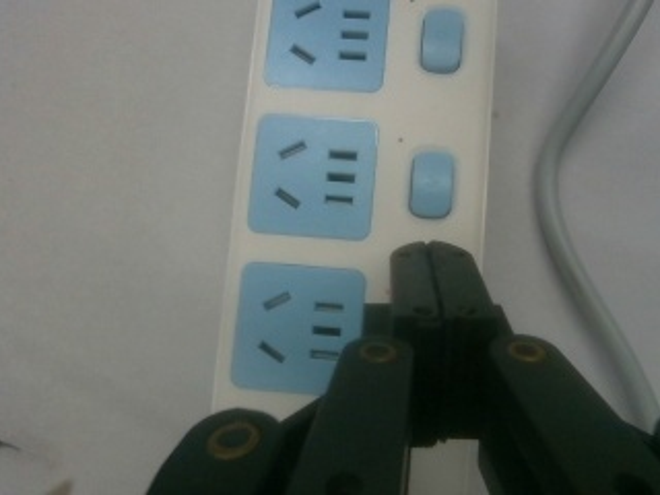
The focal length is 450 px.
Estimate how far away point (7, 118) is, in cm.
15.7
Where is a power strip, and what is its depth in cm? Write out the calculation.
Position in the image: (361, 180)
Endpoints: (235, 193), (483, 219)
Size in pixels = √((483 - 235)² + (219 - 193)²) = 249 px
Actual size ≈ 7.0 cm
Depth = focal length × actual size / size in pixels = 450 × 7.0 / 249 = 12.7 cm
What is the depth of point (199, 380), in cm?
15.0
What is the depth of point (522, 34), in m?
0.160
